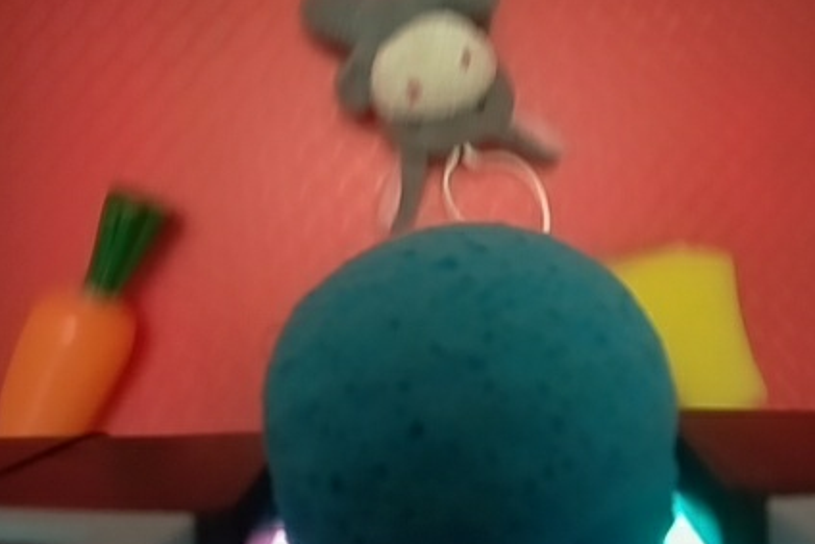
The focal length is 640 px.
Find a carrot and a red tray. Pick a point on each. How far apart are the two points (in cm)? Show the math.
Carrot: pixel (75, 341), depth ≈ 17.3 cm
Red tray: pixel (756, 22), depth ≈ 20.9 cm
Gap across the image ≈ 23.1 cm
Depth gap = 20.9 − 17.3 = 3.6 cm
Total distance = √(gap across the image² + depth gap²) = √(23.1² + 3.6²) = 23.4 cm
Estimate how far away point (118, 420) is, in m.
0.196
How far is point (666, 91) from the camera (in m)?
0.207
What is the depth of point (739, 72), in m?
0.209
